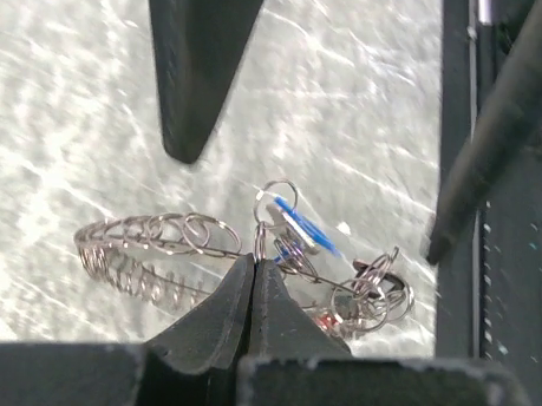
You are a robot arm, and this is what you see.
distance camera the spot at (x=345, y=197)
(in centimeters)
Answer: 36.5 cm
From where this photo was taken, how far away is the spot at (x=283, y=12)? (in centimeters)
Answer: 42.3 cm
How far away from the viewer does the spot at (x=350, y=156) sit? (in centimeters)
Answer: 37.6 cm
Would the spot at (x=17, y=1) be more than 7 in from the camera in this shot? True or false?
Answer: True
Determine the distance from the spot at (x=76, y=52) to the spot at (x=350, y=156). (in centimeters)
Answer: 25.5 cm
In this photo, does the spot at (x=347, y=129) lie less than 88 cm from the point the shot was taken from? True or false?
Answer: True
